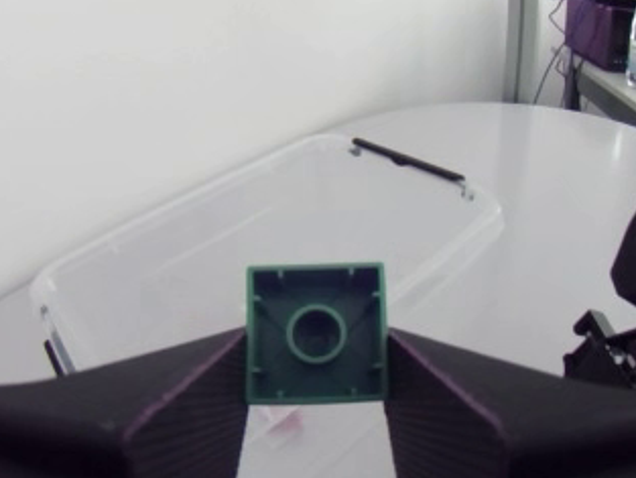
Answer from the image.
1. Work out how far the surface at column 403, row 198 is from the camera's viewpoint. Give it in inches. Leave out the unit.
14.3
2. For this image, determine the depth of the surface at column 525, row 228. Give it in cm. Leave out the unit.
55.2
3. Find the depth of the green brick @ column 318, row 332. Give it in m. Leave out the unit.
0.100
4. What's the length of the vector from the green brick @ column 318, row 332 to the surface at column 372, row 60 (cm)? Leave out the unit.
88.1
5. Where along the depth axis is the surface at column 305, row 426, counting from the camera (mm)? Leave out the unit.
365
